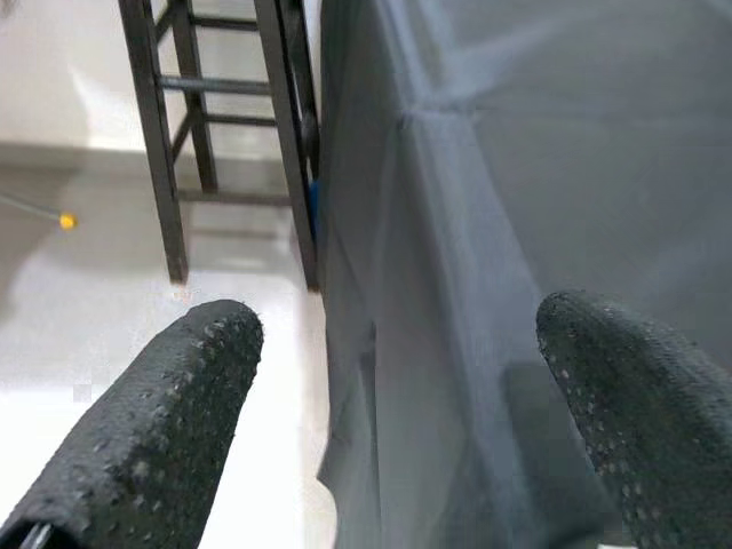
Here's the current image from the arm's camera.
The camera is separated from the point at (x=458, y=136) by 19.0cm.
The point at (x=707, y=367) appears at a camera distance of 6.7cm.
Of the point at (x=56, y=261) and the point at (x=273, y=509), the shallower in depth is the point at (x=273, y=509).
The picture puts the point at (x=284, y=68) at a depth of 62.3cm.
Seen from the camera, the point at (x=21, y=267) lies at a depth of 89.6cm.
